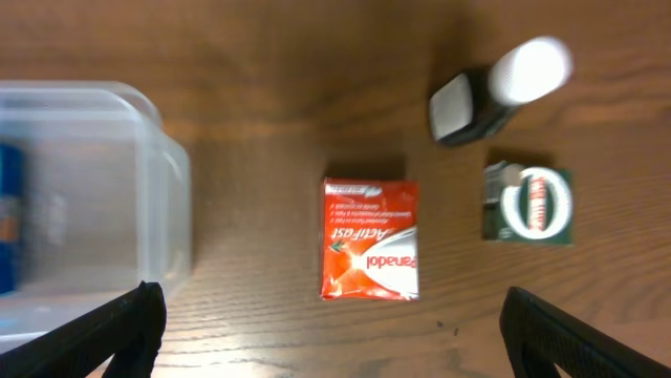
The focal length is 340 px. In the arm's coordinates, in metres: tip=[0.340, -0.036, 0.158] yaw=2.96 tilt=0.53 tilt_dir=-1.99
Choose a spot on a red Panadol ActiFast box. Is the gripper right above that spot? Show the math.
Red Panadol ActiFast box: at (369, 238)
Spot straight below the gripper: (303, 250)
Offset right in the picture: about 0.045 m
Offset up in the picture: about 0.011 m
Picture right, in the arm's axes = (cos(yaw), sin(yaw)) = (cos(2.96), sin(2.96)) = (-0.984, 0.181)
Picture up, in the arm's axes = (-sin(yaw), cos(yaw)) = (-0.181, -0.984)
Move = offset right * picture right + offset up * picture up = 0.045 * (-0.984, 0.181) + 0.011 * (-0.181, -0.984) = (-0.046, -0.003) m
Goal = tip + move = (0.340, -0.036) + (-0.046, -0.003) = (0.294, -0.039) m
Length of the move = sqrt((-0.046)^2 + (-0.003)^2) = 0.046 m
Lined up (within 0.02 m)? 0.046 >= 0.02, so no
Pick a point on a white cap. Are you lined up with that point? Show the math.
White cap: at (498, 95)
Spot straight below the gripper: (303, 250)
Offset right in the picture: about 0.107 m
Offset up in the picture: about 0.097 m
Picture right, in the arm's axes = (cos(yaw), sin(yaw)) = (cos(2.96), sin(2.96)) = (-0.984, 0.181)
Picture up, in the arm's axes = (-sin(yaw), cos(yaw)) = (-0.181, -0.984)
Move = offset right * picture right + offset up * picture up = 0.107 * (-0.984, 0.181) + 0.097 * (-0.181, -0.984) = (-0.123, -0.076) m
Goal = tip + move = (0.340, -0.036) + (-0.123, -0.076) = (0.217, -0.112) m
Length of the move = sqrt((-0.123)^2 + (-0.076)^2) = 0.145 m
Lined up (within 0.02 m)? 0.145 >= 0.02, so no
